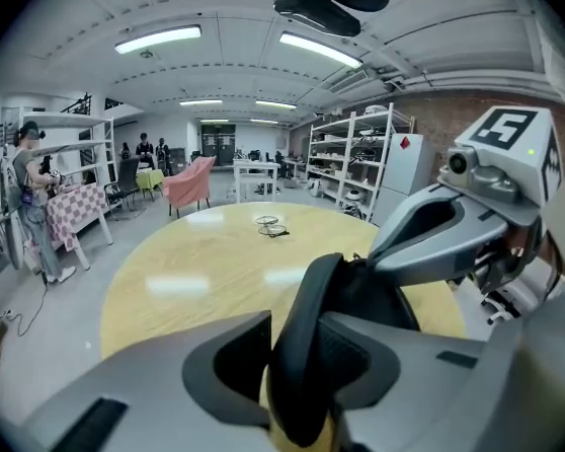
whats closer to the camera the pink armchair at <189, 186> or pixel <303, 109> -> the pink armchair at <189, 186>
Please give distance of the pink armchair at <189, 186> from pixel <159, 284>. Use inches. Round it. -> 80 in
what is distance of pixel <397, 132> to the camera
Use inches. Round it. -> 85 in
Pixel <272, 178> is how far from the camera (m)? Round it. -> 2.05 m
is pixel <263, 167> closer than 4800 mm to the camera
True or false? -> true
